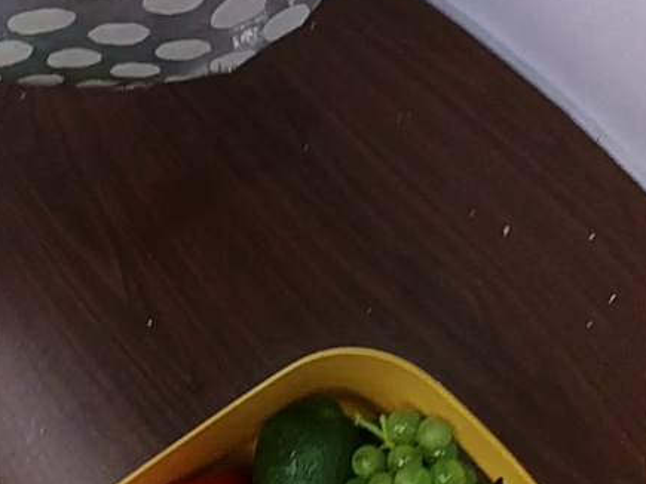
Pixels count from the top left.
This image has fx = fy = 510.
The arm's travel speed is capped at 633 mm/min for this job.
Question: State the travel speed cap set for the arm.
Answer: 633 mm/min

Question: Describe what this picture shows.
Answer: A dark wood-grain surface is seen from above, with part of a yellow container holding green grapes and other produce-like items at the bottom and a grey item with white spots at the top left.

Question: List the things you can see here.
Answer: I can see a yellow container, green grapes, a round dark green item, a bit of something red, a grey item with white spots and a dark wooden surface.

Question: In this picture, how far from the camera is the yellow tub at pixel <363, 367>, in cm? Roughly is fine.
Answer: 25

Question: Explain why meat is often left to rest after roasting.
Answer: Resting lets the juices settle back into the meat so it stays moist when sliced.

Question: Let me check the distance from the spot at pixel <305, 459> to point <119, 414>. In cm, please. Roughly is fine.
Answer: 15

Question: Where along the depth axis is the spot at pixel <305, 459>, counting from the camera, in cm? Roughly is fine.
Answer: 26

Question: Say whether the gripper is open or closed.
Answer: I can't tell, because the gripper's fingers aren't clearly visible in this photo.

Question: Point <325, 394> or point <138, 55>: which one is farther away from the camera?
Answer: point <325, 394>

